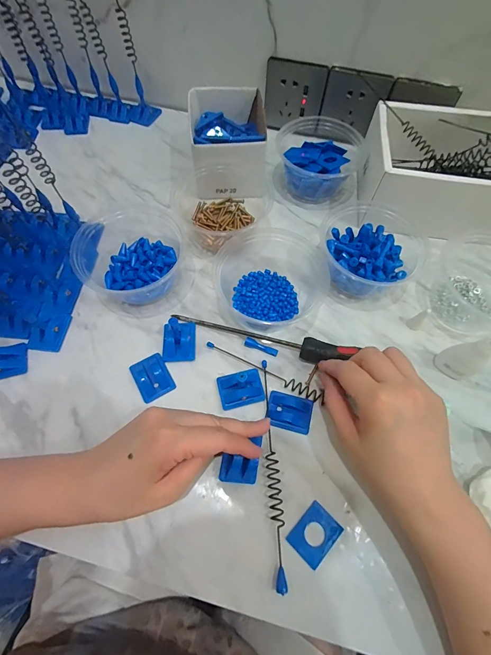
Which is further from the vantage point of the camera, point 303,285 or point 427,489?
point 303,285

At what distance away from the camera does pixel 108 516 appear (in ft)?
0.733

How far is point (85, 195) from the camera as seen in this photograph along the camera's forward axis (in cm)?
43.7

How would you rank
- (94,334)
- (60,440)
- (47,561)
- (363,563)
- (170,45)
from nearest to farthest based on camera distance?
(363,563) < (60,440) < (94,334) < (170,45) < (47,561)

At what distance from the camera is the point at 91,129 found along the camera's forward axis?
493 millimetres

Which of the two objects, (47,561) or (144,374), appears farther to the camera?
(47,561)

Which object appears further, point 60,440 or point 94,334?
point 94,334

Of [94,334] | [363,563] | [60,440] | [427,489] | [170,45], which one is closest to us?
[427,489]

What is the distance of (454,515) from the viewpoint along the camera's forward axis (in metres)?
0.222

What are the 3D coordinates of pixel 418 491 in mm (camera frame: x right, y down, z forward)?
(122, 115, 222)

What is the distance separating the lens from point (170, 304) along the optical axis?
0.367 metres

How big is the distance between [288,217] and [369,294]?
151 millimetres

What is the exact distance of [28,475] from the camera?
0.816 feet

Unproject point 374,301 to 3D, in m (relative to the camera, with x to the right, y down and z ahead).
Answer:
(0.155, -0.031, 0.377)

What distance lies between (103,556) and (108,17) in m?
0.604

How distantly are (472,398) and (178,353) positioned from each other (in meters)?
0.308

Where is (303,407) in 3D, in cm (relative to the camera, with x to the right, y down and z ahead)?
(5.8, 8.0, 31.6)

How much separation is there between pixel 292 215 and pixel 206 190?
121 mm

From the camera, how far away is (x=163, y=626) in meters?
0.374

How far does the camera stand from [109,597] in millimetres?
380

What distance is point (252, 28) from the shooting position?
403mm

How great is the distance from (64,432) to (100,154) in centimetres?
39.8

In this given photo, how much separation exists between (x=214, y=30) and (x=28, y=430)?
0.522 metres
